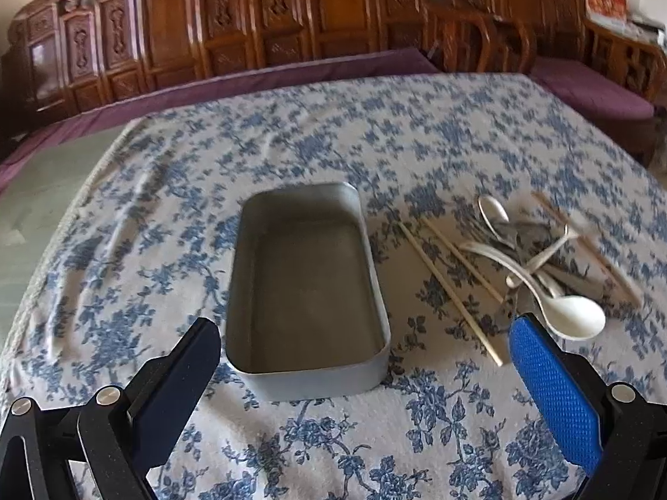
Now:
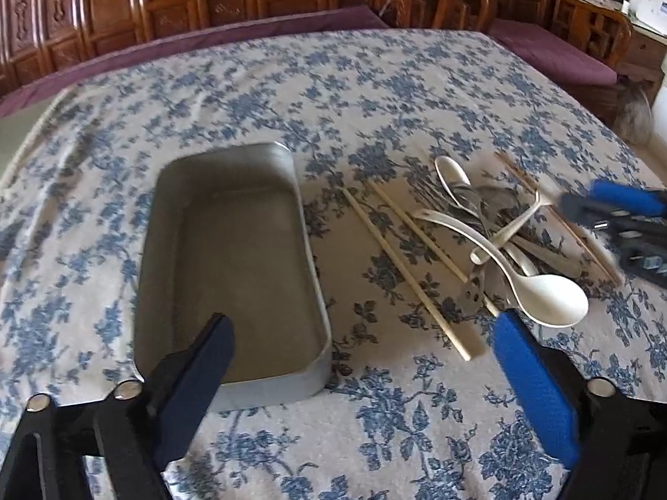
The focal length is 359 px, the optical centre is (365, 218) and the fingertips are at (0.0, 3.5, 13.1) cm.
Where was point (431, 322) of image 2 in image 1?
[471, 334]
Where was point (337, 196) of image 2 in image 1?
[394, 229]
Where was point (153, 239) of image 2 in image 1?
[238, 261]
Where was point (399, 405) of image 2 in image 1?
[441, 400]
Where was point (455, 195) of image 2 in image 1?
[495, 229]
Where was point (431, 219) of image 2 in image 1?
[474, 250]
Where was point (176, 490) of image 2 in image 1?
[245, 465]
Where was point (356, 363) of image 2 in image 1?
[408, 365]
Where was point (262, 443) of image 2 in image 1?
[325, 427]
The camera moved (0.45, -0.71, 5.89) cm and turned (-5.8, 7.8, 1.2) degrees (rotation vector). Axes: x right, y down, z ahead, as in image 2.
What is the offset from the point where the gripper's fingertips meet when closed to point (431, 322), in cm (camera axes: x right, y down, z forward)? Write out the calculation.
In image 1: (471, 334)
Lens distortion: too large to triangulate
Depth by eye ≈ 25.6 cm
Right of the camera ≈ 4.9 cm
Down from the camera ≈ 7.8 cm
Offset = (right, down, depth) − fingertips = (4.9, 7.8, 25.6) − (0.0, 3.5, 13.1) = (4.9, 4.3, 12.5) cm
Between the fingers? no
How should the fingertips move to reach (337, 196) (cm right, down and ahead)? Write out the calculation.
In image 1: (394, 229)
Lens distortion: small
With the camera's turn undone = (394, 229) rotated by (5.8, -7.8, -1.2) degrees = (345, 192)
Disparity in x = 345 − 337 = 8 px, too small to triangulate
Depth by eye ≈ 34.3 cm
Right of the camera = (x − centre x) × depth / focal length = (337 − 365) × 34.3 / 359 = -2.7 cm
Down from the camera = (y − centre y) × depth / focal length = (196 − 218) × 34.3 / 359 = -2.1 cm
Offset = (right, down, depth) − fingertips = (-2.7, -2.1, 34.3) − (0.0, 3.5, 13.1) = (-2.7, -5.6, 21.2) cm
Between the fingers? no
